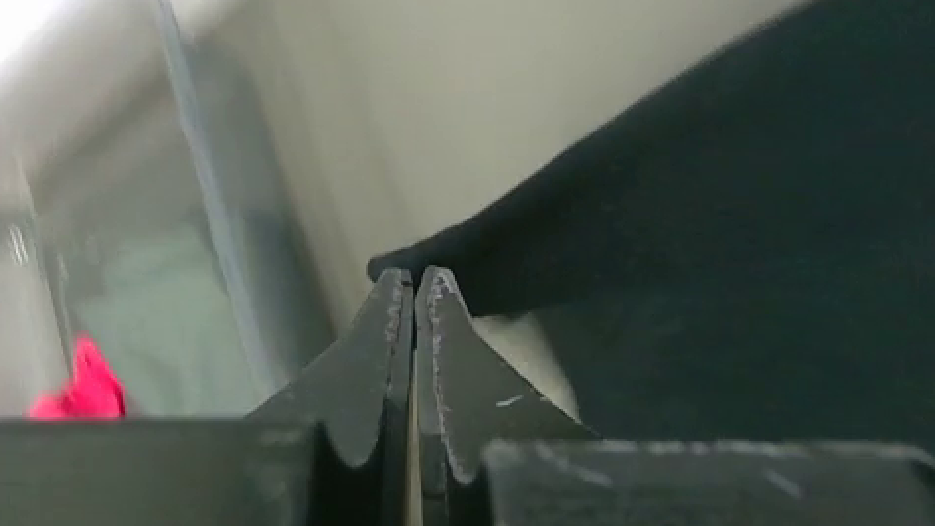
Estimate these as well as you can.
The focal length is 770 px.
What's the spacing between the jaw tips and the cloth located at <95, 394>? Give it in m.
0.374 m.

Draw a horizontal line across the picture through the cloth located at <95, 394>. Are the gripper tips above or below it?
Above.

